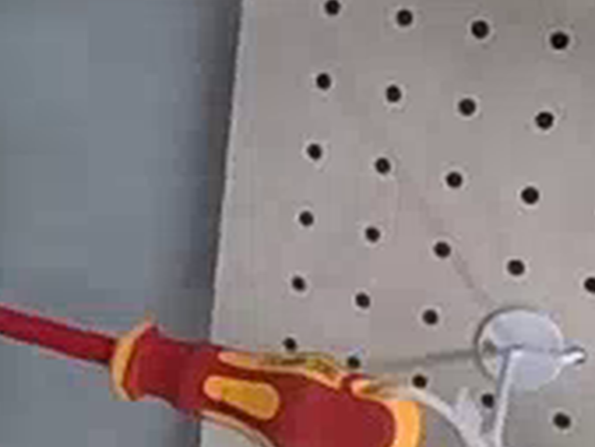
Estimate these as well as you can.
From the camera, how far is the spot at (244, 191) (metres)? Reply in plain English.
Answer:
The distance from the camera to the spot at (244, 191) is 0.328 metres.
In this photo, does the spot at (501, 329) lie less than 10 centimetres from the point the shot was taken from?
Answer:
no
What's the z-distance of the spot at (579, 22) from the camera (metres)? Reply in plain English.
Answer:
From the viewpoint of this photo, the spot at (579, 22) is 0.261 metres away.
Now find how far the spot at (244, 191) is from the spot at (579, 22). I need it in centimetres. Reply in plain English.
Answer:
The 3D distance between the spot at (579, 22) and the spot at (244, 191) comes to 15.0 centimetres.
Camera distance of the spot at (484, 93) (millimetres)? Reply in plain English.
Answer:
The depth of the spot at (484, 93) is 280 millimetres.
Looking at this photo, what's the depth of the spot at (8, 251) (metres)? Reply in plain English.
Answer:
The camera sees the spot at (8, 251) at a depth of 0.426 metres.
